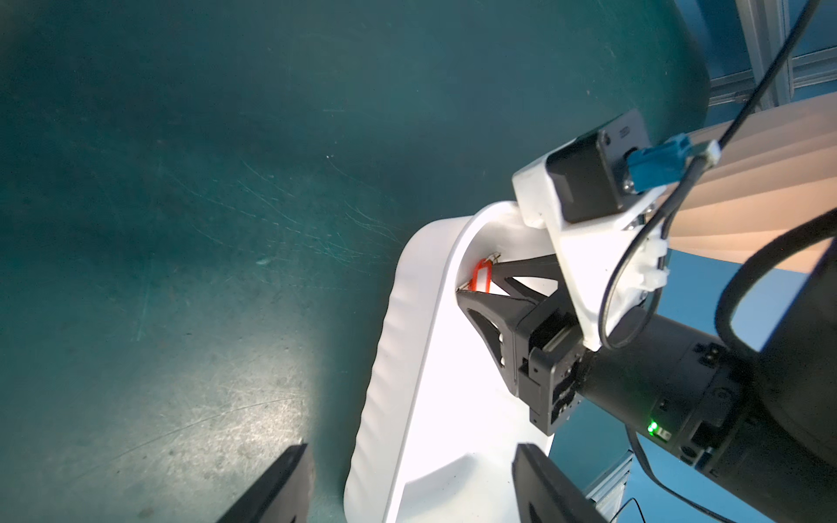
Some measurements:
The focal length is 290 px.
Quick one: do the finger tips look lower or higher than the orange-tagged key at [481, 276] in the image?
lower

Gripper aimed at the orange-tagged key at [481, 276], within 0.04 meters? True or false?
false

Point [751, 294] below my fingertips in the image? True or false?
false

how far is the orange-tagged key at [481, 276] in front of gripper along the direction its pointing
about 0.146 meters

